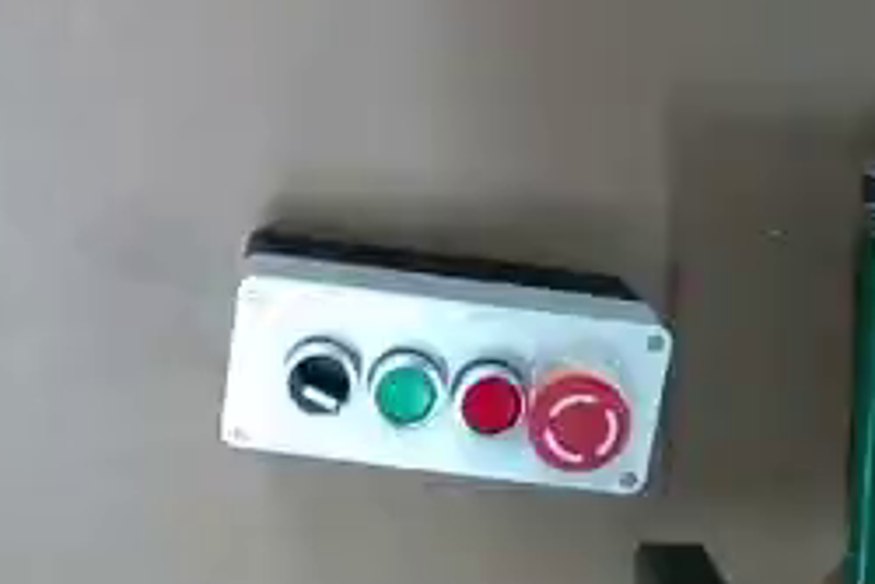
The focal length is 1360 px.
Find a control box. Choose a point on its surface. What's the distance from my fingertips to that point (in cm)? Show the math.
Where the fingertips would meet: at (245, 564), depth ≈ 15.6 cm
Control box: at (376, 358), depth ≈ 52.8 cm
Forward = object depth - fingertip depth = 52.8 - 15.6 = 37.2 cm
Right of the fingertips ≈ 3.1 cm
Down from the fingertips ≈ 4.0 cm
Total distance = √(forward² + right² + down²) = √(37.2² + 3.1² + 4.0²) = 37.5 cm
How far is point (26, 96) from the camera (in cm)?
57.7
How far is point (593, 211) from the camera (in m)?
0.587
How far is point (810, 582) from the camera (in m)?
0.620
